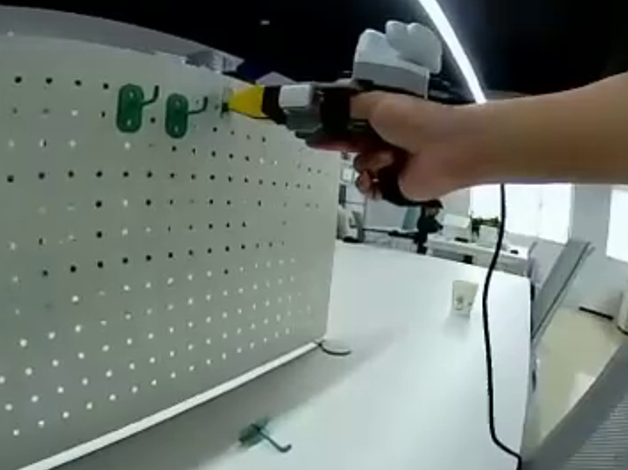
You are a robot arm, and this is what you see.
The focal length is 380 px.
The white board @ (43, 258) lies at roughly twenty-three centimetres from the camera.
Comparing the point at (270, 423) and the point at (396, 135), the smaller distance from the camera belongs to the point at (396, 135).
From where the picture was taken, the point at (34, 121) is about twenty-two centimetres away.
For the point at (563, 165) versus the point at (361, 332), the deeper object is the point at (361, 332).
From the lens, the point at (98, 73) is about twenty-six centimetres away.
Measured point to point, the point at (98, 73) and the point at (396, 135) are twenty-four centimetres apart.
